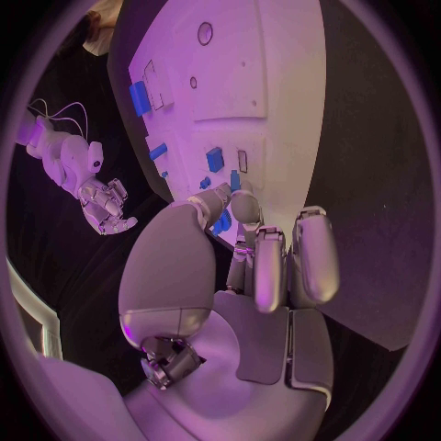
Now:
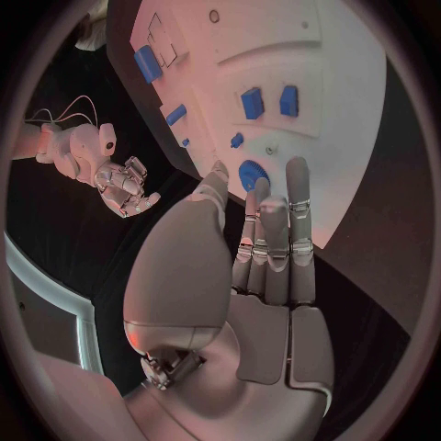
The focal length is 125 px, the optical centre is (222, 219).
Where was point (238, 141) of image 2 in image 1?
[206, 184]
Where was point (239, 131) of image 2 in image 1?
[207, 176]
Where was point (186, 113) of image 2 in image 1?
[166, 151]
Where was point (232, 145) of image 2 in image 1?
[201, 187]
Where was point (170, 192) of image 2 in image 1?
[144, 216]
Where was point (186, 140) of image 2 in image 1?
[166, 172]
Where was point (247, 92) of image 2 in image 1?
[213, 149]
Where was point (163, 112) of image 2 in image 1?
[148, 143]
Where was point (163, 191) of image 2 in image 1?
[138, 215]
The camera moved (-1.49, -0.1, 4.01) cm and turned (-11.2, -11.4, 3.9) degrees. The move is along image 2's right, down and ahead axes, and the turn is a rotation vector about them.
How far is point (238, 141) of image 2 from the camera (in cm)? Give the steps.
Match in image 1: (206, 184)
Lens distortion: too large to triangulate
Estimated depth: about 16.5 cm
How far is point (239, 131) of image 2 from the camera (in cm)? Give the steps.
Match in image 1: (207, 176)
Lens distortion: too large to triangulate
Estimated depth: about 16.3 cm
